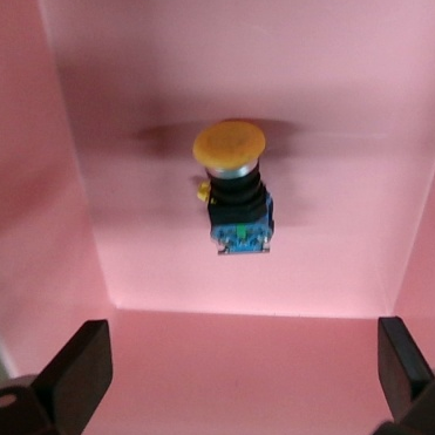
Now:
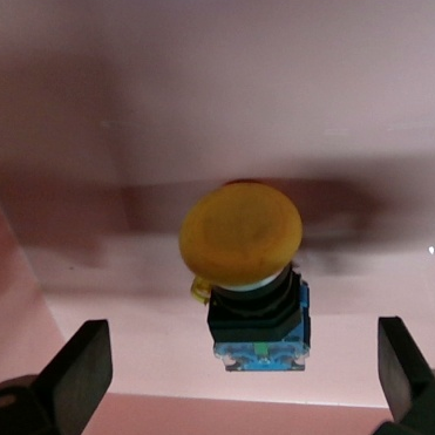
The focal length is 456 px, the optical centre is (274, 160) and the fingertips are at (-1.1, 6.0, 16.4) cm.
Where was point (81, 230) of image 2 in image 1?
[123, 160]
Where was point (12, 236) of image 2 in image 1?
[75, 166]
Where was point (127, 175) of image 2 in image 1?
[158, 116]
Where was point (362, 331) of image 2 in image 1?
[312, 240]
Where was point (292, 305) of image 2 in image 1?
[261, 198]
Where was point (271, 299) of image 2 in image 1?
[247, 189]
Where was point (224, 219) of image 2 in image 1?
[220, 136]
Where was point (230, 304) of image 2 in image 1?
[222, 192]
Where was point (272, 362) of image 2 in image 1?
[248, 245]
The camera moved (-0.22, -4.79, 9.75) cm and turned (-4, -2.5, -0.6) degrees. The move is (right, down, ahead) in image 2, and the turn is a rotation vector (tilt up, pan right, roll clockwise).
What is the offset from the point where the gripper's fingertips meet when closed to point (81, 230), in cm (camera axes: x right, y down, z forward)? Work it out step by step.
In image 1: (123, 160)
Lens distortion: small
Without the rotation = (123, 160) rotated by (4, 2.5, 0.6) degrees = (145, 127)
Shift in y = 127 - 230 = -103 px
Pixels from centre = 127 - 160 = -33 px
Depth = (focal length · move down - pixels from centre · move ahead) / shift = (456 · (-4.79) - (-33) · 9.75) / (-103) = (-2184.24 - (-321.75)) / (-103) = -1862.49 / (-103) = 18.1 cm
Right of the camera = (x - centre x) · depth / focal length = (81 - 274) · 18.1 / 456 = -7.7 cm
Down from the camera = (y - centre y) · depth / focal length = (230 - 160) · 18.1 / 456 = 2.8 cm
Offset = (right, down, depth) - fingertips = (-7.7, 2.8, 18.1) - (-1.1, 6.0, 16.4) = (-6.6, -3.2, 1.7) cm
Between the fingers? no
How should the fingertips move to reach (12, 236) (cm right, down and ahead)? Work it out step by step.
In image 1: (75, 166)
Lens distortion: small
Without the rotation = (75, 166) rotated by (4, 2.5, 0.6) degrees = (98, 132)
Shift in y = 132 - 236 = -104 px
Pixels from centre = 132 - 160 = -28 px
Depth = (focal length · move down - pixels from centre · move ahead) / shift = (456 · (-4.79) - (-28) · 9.75) / (-104) = (-2184.24 - (-273)) / (-104) = -1911.24 / (-104) = 18.4 cm
Right of the camera = (x - centre x) · depth / focal length = (12 - 274) · 18.4 / 456 = -10.6 cm
Down from the camera = (y - centre y) · depth / focal length = (236 - 160) · 18.4 / 456 = 3.1 cm
Offset = (right, down, depth) - fingertips = (-10.6, 3.1, 18.4) - (-1.1, 6.0, 16.4) = (-9.5, -2.9, 2.0) cm
Between the fingers? no
